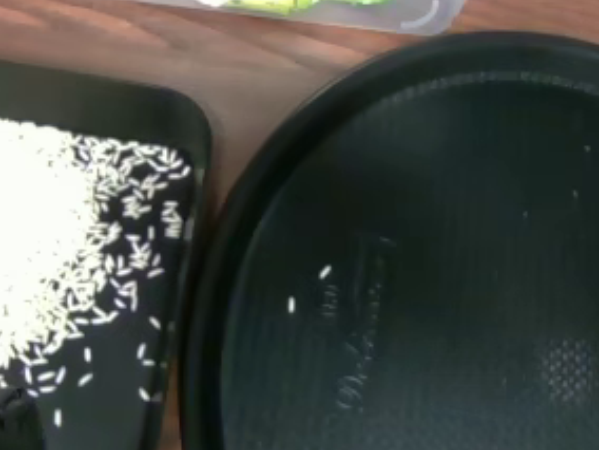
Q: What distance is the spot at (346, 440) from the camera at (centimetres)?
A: around 30.1 centimetres
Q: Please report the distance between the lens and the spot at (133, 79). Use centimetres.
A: around 35.1 centimetres
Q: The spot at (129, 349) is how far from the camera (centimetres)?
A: around 30.3 centimetres
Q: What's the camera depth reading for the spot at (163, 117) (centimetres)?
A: around 32.5 centimetres
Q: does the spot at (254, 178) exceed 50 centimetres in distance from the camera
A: no
